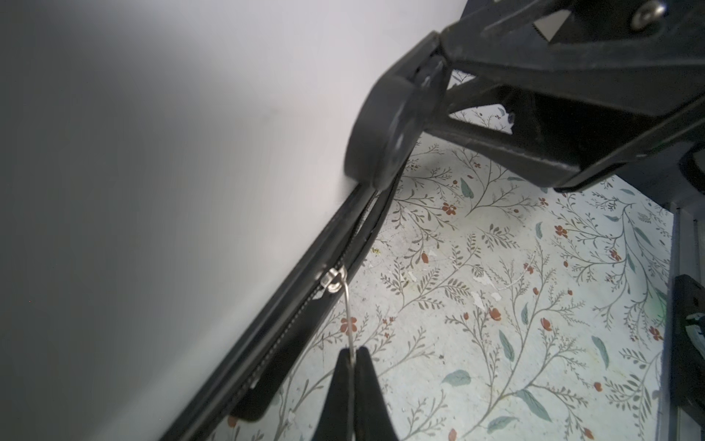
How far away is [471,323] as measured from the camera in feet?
0.736

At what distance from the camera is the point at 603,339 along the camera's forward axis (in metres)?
0.251

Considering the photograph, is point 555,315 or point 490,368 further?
point 555,315

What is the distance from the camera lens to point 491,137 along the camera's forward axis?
11.5 cm

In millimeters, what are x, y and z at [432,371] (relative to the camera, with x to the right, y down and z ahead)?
(63, 111, 194)

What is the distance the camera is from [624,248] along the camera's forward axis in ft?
1.116

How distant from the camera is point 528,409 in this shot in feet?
0.646

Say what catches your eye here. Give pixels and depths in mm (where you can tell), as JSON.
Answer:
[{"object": "thick black disc", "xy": [382, 129], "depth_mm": 59}, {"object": "silver zipper slider", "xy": [332, 280]}, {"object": "black zipper band", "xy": [285, 338]}]

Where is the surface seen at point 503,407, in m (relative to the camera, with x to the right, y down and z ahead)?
(0.118, 0.137, 0.193)

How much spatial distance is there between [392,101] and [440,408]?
0.206 meters

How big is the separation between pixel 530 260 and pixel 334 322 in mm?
238

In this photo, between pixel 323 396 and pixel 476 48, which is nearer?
pixel 476 48

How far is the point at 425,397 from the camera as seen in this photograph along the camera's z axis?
184 millimetres

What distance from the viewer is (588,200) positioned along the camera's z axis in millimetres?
384

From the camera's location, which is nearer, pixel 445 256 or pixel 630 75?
pixel 630 75

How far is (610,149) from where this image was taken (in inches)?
4.14

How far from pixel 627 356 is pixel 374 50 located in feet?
1.205
